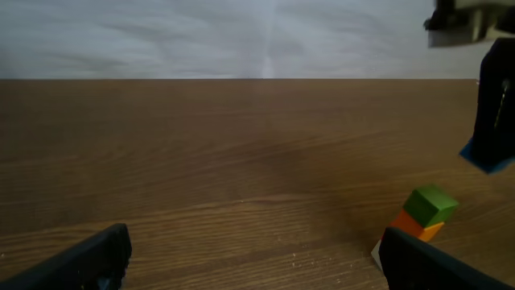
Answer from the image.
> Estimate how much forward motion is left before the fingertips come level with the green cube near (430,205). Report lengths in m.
0.12 m
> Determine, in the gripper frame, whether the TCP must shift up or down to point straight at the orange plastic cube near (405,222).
down
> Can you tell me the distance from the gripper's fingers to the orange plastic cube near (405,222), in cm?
22 cm
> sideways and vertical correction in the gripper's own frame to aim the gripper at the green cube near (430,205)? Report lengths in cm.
right 15 cm, down 7 cm
